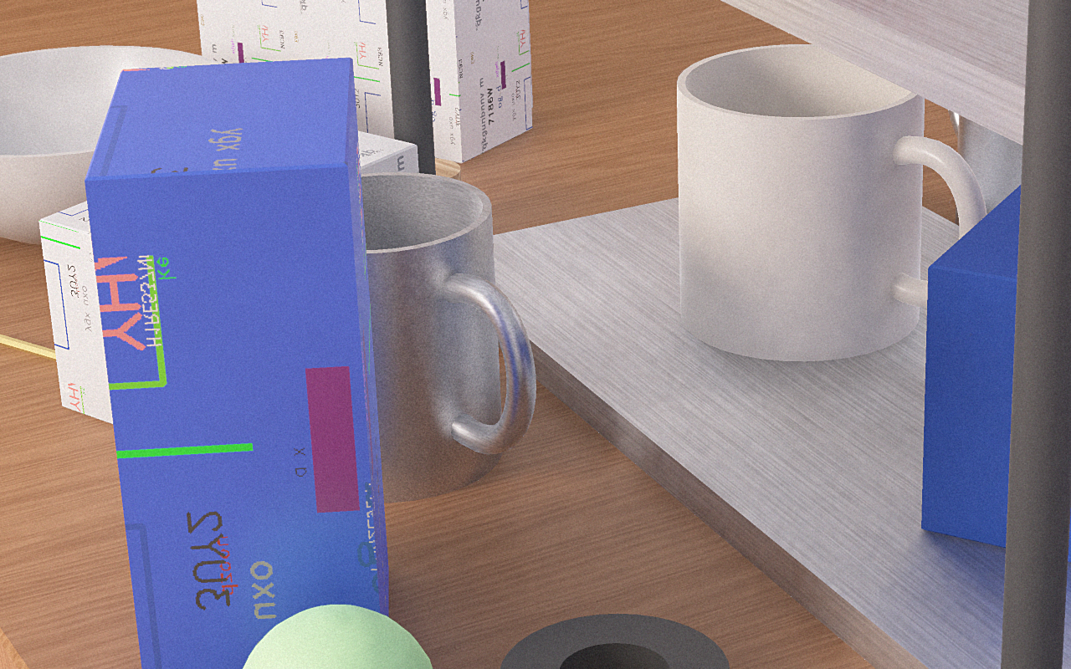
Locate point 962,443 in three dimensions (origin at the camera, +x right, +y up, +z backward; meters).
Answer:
(0.133, -0.034, -0.776)

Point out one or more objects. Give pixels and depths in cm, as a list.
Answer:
- mug (804, 204): 89.5 cm

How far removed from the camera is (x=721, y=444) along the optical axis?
858mm

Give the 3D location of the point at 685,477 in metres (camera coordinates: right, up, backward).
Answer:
(0.051, -0.049, -0.844)

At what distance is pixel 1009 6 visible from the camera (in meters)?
0.682

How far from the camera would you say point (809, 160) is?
2.914 feet

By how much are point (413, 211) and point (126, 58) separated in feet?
1.084

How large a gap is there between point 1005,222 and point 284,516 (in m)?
0.253

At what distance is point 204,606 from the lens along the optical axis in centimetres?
70.8

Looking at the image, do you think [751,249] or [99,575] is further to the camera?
[751,249]

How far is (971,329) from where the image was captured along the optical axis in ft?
2.492

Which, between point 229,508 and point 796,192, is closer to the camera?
point 229,508

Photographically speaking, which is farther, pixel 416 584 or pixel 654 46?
pixel 654 46

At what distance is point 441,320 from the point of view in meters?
0.840

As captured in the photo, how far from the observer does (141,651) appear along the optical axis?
713 mm

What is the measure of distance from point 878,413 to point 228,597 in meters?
0.272

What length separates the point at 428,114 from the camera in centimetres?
101.0

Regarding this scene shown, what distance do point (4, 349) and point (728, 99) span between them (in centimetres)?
30.5
